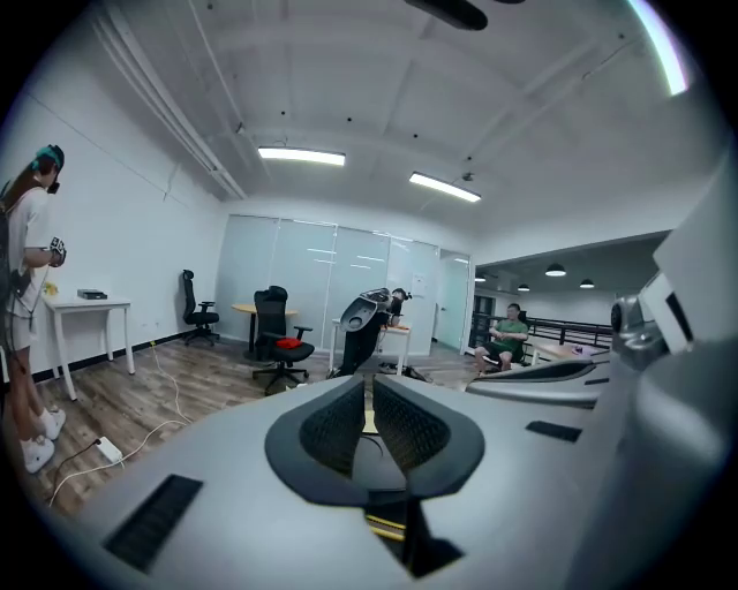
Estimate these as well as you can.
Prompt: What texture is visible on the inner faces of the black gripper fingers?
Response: The inner faces have a fine, grid-like raised texture.

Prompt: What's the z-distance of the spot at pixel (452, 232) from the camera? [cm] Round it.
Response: 375 cm

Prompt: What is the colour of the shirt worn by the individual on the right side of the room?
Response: The shirt is green.

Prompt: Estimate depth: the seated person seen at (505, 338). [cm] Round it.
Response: 211 cm

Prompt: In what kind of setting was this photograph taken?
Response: It was taken in an indoor office or workshop space with desks, chairs and glass partitions.

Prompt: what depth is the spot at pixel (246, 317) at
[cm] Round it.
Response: 282 cm

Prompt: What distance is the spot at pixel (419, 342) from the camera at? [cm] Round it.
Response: 349 cm

